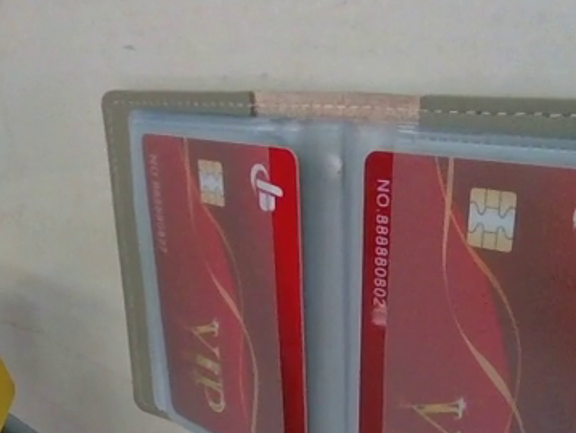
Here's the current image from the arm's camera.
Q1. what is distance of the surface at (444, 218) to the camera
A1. about 12.0 cm

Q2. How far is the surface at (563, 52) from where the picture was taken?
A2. about 10.8 cm

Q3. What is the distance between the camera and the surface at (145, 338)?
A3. about 19.8 cm

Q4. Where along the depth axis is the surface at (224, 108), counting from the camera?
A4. about 15.8 cm

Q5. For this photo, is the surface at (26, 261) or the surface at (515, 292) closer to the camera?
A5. the surface at (515, 292)

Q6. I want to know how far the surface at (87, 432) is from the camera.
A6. about 25.0 cm

